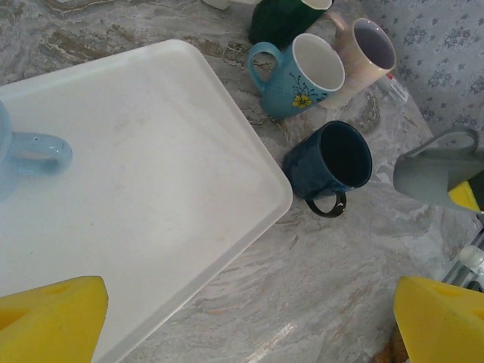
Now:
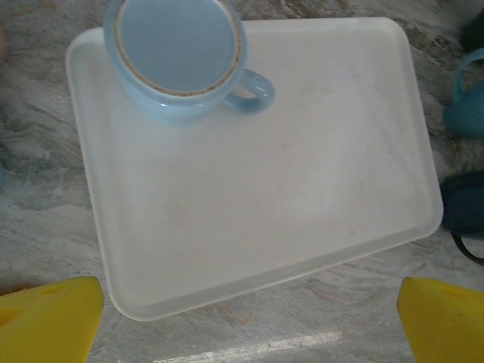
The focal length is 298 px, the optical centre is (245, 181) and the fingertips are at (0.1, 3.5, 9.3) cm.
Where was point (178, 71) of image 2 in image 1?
out of view
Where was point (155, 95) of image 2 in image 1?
out of view
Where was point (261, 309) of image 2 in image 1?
[157, 358]
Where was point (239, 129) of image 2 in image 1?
[58, 190]
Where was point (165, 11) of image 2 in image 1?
out of view
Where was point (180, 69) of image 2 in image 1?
out of view
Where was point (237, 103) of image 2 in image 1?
[39, 166]
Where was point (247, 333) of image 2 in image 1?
out of view
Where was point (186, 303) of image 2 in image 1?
out of view
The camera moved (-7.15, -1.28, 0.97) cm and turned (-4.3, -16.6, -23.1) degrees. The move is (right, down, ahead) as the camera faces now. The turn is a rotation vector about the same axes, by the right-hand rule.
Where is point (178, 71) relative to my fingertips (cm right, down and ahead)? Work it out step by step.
Match in image 1: out of view, so can't triangulate
Estimated depth ≈ 21.1 cm
Right of the camera = (x - centre x) * depth / focal length = (178 - 245) * 21.1 / 298 = -4.7 cm
Down from the camera = (y - centre y) * depth / focal length = (71 - 181) * 21.1 / 298 = -7.8 cm
Offset = (right, down, depth) - fingertips = (-4.7, -7.8, 21.1) - (0.1, 3.5, 9.3) = (-4.8, -11.3, 11.8) cm
Between the fingers? no
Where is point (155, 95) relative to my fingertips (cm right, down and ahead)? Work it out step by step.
Match in image 1: out of view, so can't triangulate
Estimated depth ≈ 20.5 cm
Right of the camera = (x - centre x) * depth / focal length = (155 - 245) * 20.5 / 298 = -6.2 cm
Down from the camera = (y - centre y) * depth / focal length = (95 - 181) * 20.5 / 298 = -5.9 cm
Offset = (right, down, depth) - fingertips = (-6.2, -5.9, 20.5) - (0.1, 3.5, 9.3) = (-6.3, -9.4, 11.2) cm
Between the fingers? no
